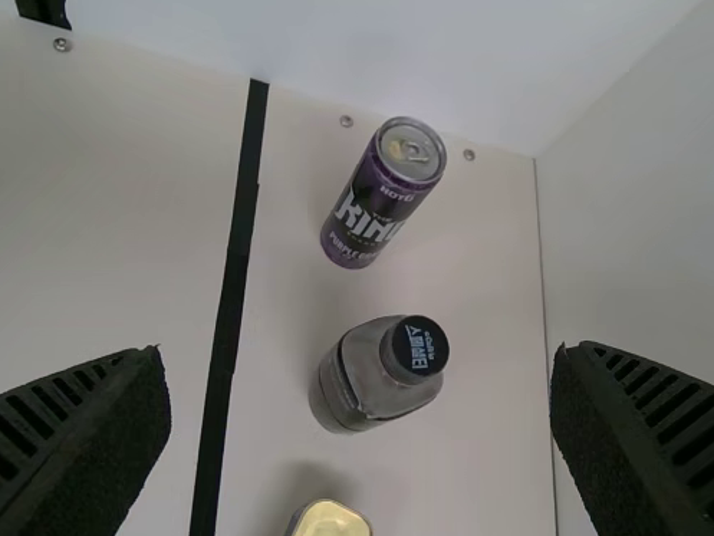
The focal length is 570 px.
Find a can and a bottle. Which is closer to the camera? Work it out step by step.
Can: at (404, 160), depth ≈ 39.5 cm
Bottle: at (381, 374), depth ≈ 34.9 cm
Comparison: 34.9 < 39.5
Closer: bottle
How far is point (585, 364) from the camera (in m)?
0.096
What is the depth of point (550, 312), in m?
0.585
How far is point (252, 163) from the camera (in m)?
0.518
